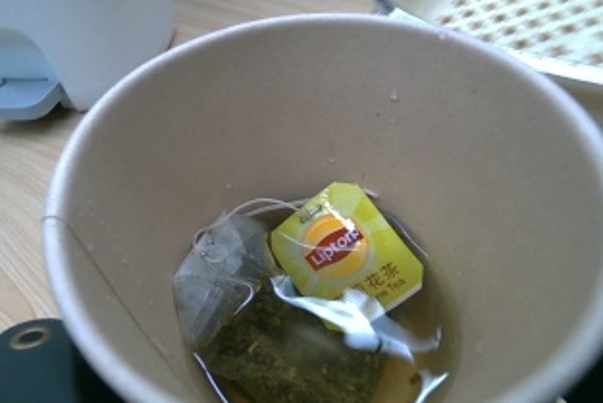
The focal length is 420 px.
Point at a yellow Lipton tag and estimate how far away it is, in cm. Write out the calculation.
Position in the image: (338, 245)
Endpoints: (304, 207), (386, 309)
Size in the image = √((386 - 304)² + (309 - 207)²) = 131 px
Actual size ≈ 4.4 cm
Depth = focal length × actual size / size in the image = 420 × 4.4 / 131 = 14.1 cm
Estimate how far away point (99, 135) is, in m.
0.084
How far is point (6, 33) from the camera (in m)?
0.286
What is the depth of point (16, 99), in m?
0.305
